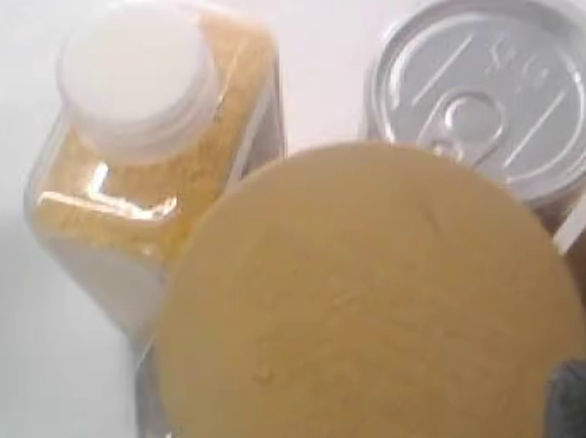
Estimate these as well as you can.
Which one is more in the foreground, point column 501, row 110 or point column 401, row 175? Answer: Point column 401, row 175
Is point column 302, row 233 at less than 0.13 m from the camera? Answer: No
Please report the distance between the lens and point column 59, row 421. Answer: About 0.333 m
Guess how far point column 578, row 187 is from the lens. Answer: About 0.235 m
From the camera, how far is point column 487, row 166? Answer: About 0.240 m
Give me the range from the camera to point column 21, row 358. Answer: About 0.343 m
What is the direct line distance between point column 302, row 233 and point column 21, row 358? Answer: About 0.197 m
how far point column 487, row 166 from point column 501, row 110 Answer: About 0.018 m
